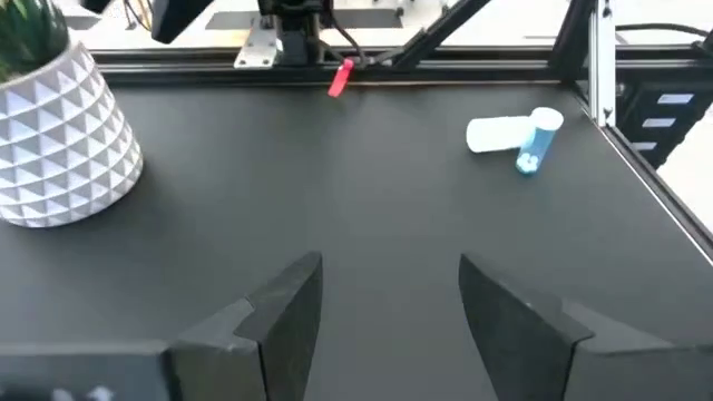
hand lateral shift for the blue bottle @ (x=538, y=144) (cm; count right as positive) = +16
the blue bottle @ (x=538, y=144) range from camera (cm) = 34
